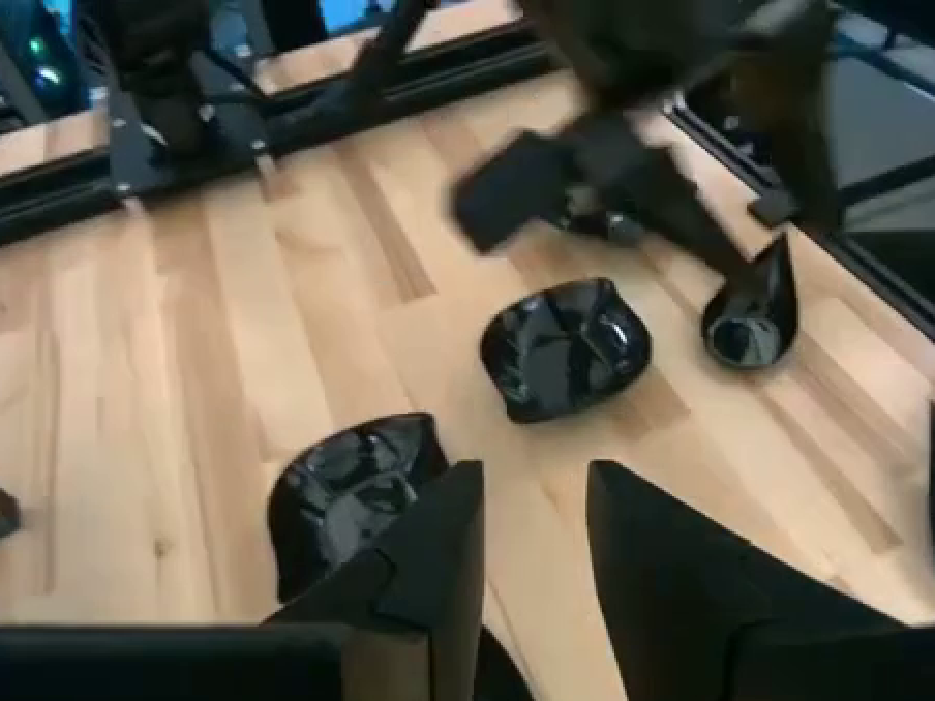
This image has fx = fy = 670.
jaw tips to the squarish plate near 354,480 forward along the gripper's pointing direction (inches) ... 7.3
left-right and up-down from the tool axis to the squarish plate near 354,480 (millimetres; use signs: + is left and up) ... +69, -99
